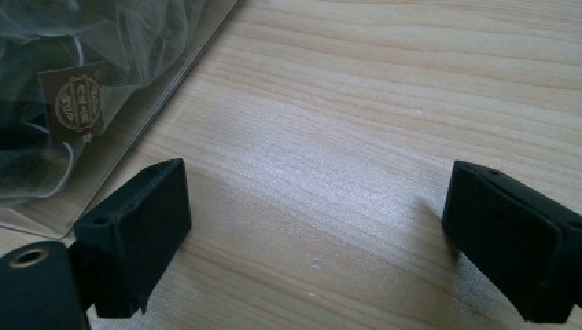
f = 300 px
Would pixel [427, 54] be more than 40 cm from the camera in this shot?
no
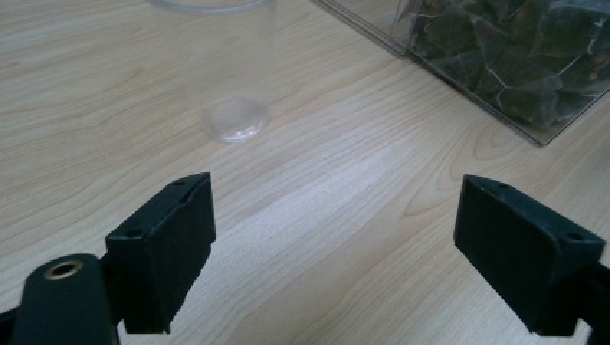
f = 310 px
Would pixel [120, 145] be more than 30 cm from the camera in this shot?
no
